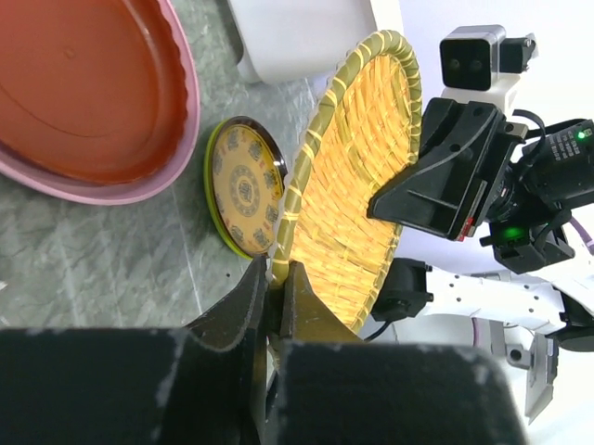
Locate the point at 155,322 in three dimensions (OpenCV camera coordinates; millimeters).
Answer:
(-106, 73, 273)

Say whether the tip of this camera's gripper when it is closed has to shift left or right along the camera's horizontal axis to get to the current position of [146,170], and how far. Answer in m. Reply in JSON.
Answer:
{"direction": "left", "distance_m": 0.100}

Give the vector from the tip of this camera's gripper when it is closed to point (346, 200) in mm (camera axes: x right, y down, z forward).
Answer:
(35, -31, 58)

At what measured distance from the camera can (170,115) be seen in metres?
0.29

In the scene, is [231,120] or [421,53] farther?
[421,53]

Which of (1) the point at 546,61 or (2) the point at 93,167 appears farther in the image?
(1) the point at 546,61

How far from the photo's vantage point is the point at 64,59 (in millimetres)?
224

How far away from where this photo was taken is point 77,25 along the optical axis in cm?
23.4

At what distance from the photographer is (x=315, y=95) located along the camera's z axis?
665 millimetres

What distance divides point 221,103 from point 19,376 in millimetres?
385

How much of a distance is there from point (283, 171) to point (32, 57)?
0.911ft

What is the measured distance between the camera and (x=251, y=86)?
0.45 m

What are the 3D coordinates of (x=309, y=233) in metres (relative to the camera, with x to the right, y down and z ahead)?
(0.007, 0.004, 0.186)

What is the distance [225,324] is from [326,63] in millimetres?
361

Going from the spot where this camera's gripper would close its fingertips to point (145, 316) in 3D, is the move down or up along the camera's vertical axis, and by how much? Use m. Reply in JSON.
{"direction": "down", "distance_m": 0.049}

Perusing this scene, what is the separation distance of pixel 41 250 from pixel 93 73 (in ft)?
0.40

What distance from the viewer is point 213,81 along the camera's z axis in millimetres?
375

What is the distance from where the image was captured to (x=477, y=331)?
791 millimetres

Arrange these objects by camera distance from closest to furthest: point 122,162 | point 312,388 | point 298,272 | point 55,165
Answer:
point 312,388 < point 298,272 < point 55,165 < point 122,162

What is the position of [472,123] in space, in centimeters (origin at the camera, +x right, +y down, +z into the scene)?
(12.4, -7.1, 25.3)

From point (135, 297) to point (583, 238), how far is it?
471 millimetres

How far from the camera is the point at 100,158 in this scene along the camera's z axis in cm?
23.8

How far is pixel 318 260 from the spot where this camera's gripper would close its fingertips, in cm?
5.5

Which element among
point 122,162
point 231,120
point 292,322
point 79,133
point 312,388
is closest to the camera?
point 312,388

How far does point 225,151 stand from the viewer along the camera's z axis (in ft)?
1.20

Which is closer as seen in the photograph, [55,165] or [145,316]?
[55,165]

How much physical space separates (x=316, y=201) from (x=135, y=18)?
0.22 m
